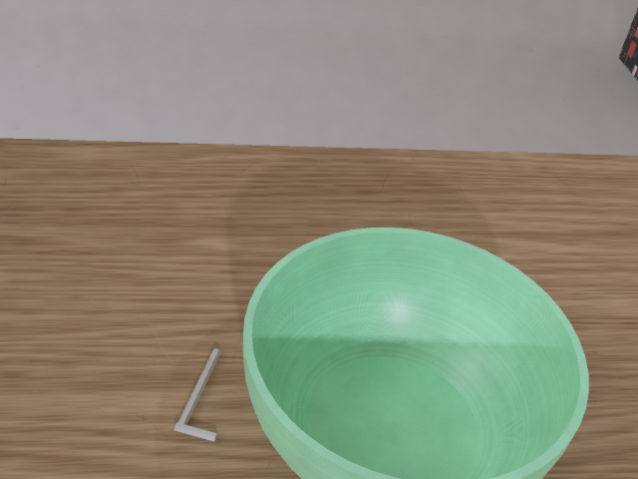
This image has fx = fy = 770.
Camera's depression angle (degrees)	40
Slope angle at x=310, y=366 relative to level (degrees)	43
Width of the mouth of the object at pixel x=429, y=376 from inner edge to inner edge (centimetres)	18.6
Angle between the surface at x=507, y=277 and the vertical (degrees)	2
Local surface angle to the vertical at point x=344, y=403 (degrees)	90
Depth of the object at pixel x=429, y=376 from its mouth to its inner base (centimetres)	8.1
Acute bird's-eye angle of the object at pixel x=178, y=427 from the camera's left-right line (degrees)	76
